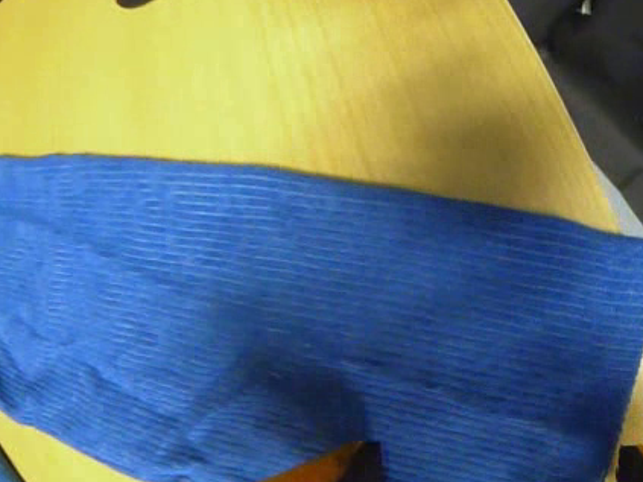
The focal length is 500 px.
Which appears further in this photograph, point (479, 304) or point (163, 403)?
point (163, 403)

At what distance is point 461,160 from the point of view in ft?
0.480

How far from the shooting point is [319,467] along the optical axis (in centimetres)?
12.4

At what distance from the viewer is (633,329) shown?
0.388ft

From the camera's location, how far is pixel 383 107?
15.8cm

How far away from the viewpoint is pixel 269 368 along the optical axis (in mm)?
158

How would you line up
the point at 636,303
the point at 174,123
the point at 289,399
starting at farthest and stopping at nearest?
1. the point at 174,123
2. the point at 289,399
3. the point at 636,303

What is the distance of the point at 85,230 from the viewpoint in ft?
0.643

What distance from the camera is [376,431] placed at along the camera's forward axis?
141mm

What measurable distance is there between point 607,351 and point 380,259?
76 millimetres

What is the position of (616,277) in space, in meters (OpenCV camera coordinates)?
(0.084, 0.012, 0.122)

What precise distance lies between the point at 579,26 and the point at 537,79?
0.607m

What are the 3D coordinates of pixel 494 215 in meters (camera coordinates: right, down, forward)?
(0.051, -0.009, 0.138)

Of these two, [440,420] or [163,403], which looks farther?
[163,403]

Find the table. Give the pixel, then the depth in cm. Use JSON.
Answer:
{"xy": [304, 31], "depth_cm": 17.2}

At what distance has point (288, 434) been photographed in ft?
0.496

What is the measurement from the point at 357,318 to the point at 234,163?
7.8 centimetres

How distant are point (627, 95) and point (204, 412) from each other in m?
0.711
